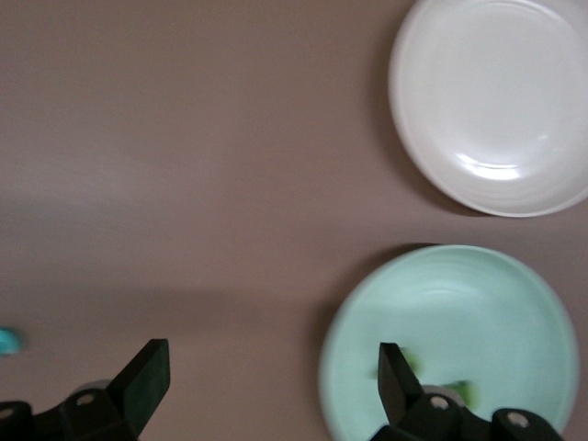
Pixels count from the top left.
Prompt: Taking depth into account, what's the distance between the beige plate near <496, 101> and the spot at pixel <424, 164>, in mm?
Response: ~86 mm

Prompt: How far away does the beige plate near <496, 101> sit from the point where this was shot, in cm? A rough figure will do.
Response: ~29 cm

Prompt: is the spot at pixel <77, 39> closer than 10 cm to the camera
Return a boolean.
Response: false

